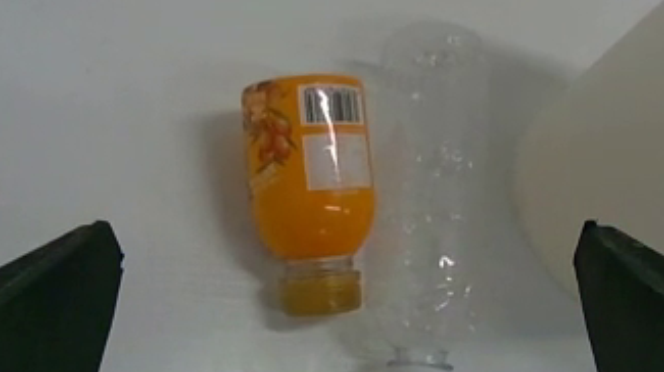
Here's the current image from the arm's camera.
<question>What's the grasp width for the orange bottle?
(1) 0.013 m (2) 0.058 m (3) 0.006 m (4) 0.028 m</question>
<answer>2</answer>
<question>Actual length of the orange bottle, please.
(1) 0.406 m (2) 0.266 m (3) 0.114 m (4) 0.174 m</question>
<answer>3</answer>
